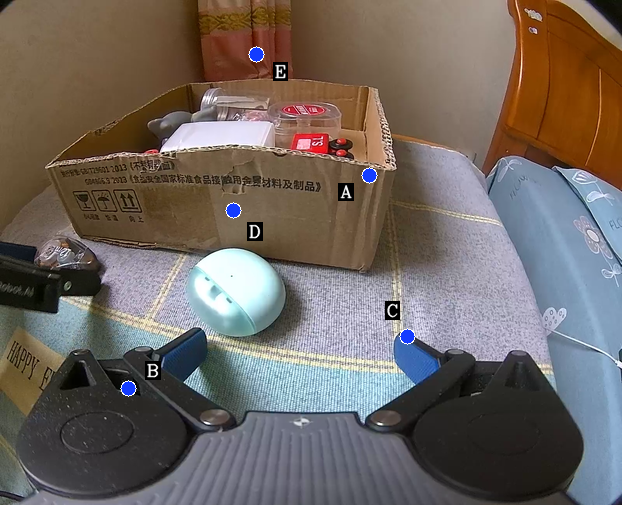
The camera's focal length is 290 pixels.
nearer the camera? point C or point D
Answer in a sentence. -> Comparing point C with point D, the nearer to the camera is point C.
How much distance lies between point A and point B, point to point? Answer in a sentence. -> Point A and point B are 5.3in apart.
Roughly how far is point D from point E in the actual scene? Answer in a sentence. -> The straight-line distance between point D and point E is 25.1in.
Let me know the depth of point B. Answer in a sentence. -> Point B lies at roughly 3.1in from the camera.
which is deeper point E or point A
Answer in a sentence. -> Out of point E and point A, the one further from the camera is point E.
